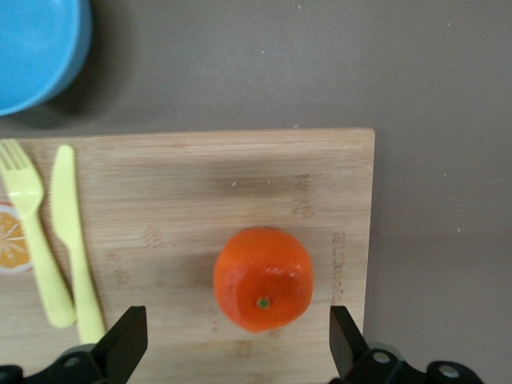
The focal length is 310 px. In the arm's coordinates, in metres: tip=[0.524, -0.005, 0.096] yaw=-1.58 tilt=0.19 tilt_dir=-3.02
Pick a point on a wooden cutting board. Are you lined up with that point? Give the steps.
Wooden cutting board: at (166, 198)
Going straight down, the gripper lands at: (241, 270)
Gap right in the picture ~ -0.059 m
Gap up in the picture ~ 0.038 m
Picture right, in the arm's axes = (cos(yaw), sin(yaw)) = (cos(-1.58), sin(-1.58)) = (-0.009, -1.000)
Picture up, in the arm's axes = (-sin(yaw), cos(yaw)) = (1.000, -0.009)
Move = gap right * picture right + gap up * picture up = -0.059 * (-0.009, -1.000) + 0.038 * (1.000, -0.009) = (0.039, 0.059) m
Target = tip + move = (0.524, -0.005) + (0.039, 0.059) = (0.563, 0.054) m
Length of the move = sqrt(0.039**2 + 0.059**2) = 0.071 m
Lined up (within 0.02 m)? 0.071 >= 0.02, so no
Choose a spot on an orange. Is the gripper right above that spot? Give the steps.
Orange: at (264, 268)
Going straight down, the gripper lands at: (241, 270)
Gap right in the picture ~ 0.015 m
Gap up in the picture ~ 0.002 m
Picture right, in the arm's axes = (cos(yaw), sin(yaw)) = (cos(-1.58), sin(-1.58)) = (-0.009, -1.000)
Picture up, in the arm's axes = (-sin(yaw), cos(yaw)) = (1.000, -0.009)
Move = gap right * picture right + gap up * picture up = 0.015 * (-0.009, -1.000) + 0.002 * (1.000, -0.009) = (0.002, -0.015) m
Target = tip + move = (0.524, -0.005) + (0.002, -0.015) = (0.526, -0.020) m
Length of the move = sqrt(0.002**2 + (-0.015)**2) = 0.015 m
Lined up (within 0.02 m)? 0.015 < 0.02, so yes
